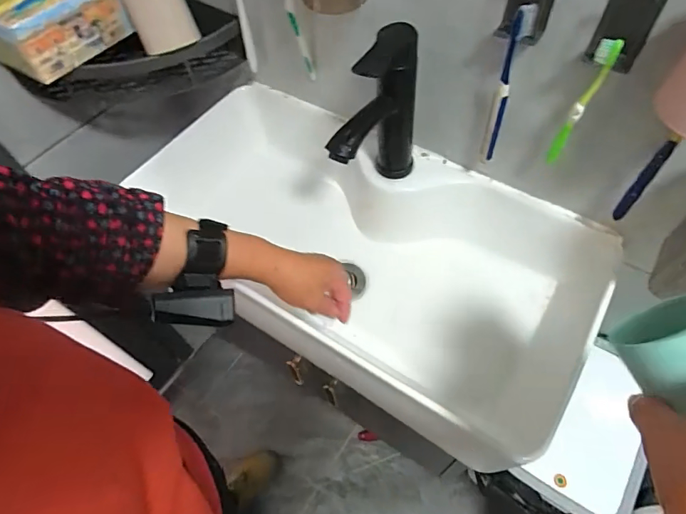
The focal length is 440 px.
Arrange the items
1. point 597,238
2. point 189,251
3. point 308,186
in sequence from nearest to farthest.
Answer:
point 189,251 → point 597,238 → point 308,186

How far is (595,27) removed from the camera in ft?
1.214

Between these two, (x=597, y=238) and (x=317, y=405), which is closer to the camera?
(x=597, y=238)

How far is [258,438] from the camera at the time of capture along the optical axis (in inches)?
46.32

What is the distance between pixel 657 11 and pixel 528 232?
11.21 inches

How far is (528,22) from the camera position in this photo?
0.386 m

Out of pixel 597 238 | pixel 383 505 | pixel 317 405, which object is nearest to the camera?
pixel 597 238

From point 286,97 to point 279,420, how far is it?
0.869m

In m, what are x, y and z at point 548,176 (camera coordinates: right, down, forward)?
(0.242, -0.095, 0.506)

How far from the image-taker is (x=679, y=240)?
1.325 feet

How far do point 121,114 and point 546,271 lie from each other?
736 millimetres

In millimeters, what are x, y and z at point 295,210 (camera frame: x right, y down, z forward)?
(-78, -79, 743)

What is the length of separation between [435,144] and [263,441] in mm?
935

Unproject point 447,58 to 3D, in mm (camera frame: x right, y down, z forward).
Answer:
(117, -221, 483)

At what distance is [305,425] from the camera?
120.2 centimetres

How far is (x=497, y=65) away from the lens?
17.62 inches

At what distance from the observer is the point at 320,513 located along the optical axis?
1087mm

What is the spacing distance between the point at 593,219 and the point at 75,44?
0.668 metres

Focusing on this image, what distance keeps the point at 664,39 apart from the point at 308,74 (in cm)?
41.1

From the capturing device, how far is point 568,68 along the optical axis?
408 mm

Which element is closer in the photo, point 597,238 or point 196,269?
point 196,269

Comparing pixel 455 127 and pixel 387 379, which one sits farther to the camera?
pixel 455 127

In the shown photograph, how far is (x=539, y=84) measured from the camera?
43.5 centimetres
